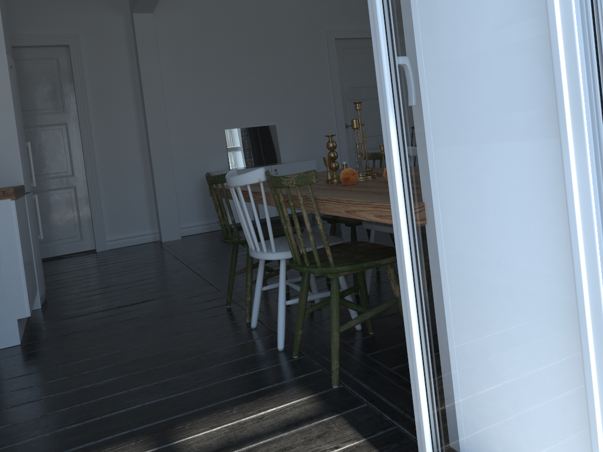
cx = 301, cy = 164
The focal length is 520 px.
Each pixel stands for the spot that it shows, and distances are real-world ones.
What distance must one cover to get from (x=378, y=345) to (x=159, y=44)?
16.3 ft

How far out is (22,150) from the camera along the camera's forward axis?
3715 millimetres

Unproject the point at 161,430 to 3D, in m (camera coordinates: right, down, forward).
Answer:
(-0.48, 0.92, 1.79)

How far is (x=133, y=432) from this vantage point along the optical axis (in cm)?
180

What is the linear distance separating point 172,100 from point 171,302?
3.41 meters

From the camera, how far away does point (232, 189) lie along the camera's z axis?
248 cm

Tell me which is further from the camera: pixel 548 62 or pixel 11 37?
pixel 548 62

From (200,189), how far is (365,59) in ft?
9.95

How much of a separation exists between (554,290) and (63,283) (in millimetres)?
14054

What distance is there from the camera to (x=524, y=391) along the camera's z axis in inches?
541

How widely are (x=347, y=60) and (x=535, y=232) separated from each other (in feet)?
34.5

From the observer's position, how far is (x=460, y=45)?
1540 centimetres

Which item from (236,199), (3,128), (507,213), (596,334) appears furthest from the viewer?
(507,213)

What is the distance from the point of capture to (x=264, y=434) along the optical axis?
168 centimetres

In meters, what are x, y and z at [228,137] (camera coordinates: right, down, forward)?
(-0.92, -0.34, 6.55)

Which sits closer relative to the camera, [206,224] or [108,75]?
[108,75]

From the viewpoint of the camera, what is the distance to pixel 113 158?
599 centimetres

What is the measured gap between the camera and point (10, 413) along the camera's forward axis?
2.06 meters

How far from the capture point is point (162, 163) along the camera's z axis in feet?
19.8

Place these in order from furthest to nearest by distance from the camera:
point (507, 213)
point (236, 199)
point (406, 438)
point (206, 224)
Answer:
point (507, 213) > point (206, 224) > point (236, 199) > point (406, 438)

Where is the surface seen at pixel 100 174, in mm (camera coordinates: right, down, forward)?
(-2300, 118, 5931)

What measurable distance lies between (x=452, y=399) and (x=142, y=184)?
10.7 meters

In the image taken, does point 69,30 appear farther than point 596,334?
Yes
